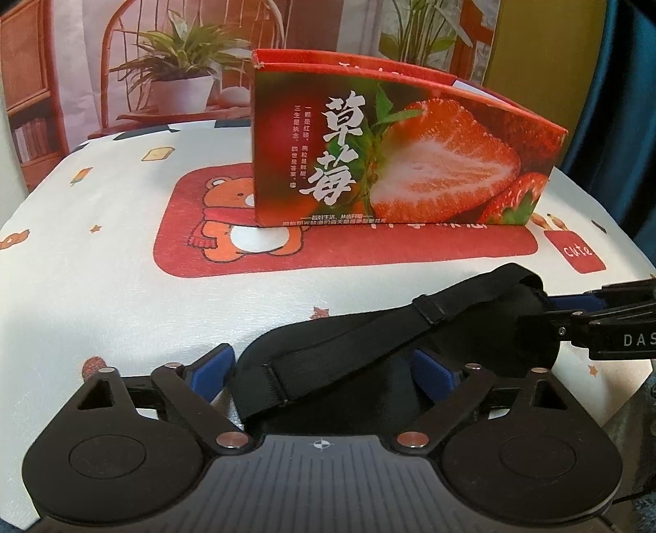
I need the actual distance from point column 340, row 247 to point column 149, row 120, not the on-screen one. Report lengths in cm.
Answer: 60.0 cm
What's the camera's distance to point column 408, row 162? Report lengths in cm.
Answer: 21.6 cm
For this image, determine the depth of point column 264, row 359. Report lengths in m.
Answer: 0.144 m
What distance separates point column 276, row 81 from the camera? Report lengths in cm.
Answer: 15.8 cm
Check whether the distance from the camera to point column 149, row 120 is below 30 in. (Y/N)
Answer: Y
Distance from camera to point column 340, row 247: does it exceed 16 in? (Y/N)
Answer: N
